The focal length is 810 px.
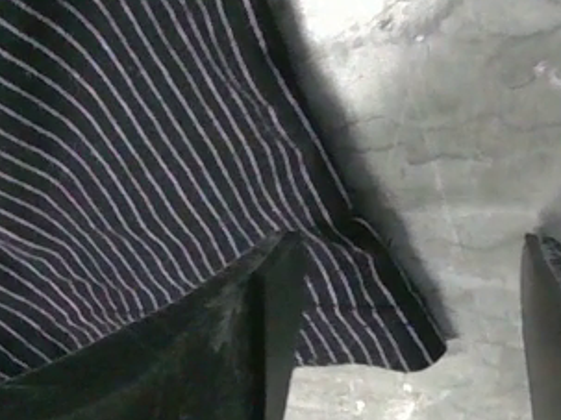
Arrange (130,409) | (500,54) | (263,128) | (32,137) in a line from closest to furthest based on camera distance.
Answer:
(130,409), (500,54), (263,128), (32,137)

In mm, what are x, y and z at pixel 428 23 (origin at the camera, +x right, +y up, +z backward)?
(24, 30, -127)

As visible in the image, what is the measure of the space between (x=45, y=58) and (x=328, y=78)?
0.057 meters

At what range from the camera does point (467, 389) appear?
0.591ft

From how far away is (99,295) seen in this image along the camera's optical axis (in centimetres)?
21.5

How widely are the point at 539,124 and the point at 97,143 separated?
0.309 ft

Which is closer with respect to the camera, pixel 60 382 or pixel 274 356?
pixel 60 382

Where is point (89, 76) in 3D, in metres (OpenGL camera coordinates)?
(-0.036, 0.026, -0.166)

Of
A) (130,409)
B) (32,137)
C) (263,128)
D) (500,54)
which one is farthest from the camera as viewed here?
(32,137)

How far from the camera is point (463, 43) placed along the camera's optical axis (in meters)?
0.126

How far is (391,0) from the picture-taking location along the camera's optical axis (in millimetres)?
127

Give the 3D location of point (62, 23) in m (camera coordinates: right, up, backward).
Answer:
(-0.039, 0.035, -0.157)

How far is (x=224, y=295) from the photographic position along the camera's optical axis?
0.381ft

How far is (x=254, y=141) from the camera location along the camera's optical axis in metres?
0.155

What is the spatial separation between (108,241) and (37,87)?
0.045 meters

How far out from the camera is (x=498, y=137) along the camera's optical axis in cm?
13.4

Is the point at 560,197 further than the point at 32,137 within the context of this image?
No

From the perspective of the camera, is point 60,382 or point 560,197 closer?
point 60,382

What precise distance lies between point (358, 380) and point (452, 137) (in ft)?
0.259

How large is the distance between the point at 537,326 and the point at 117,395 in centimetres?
6.4

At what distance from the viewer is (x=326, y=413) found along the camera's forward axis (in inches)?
8.30

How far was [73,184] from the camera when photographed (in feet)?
0.618

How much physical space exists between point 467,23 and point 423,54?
0.41 inches
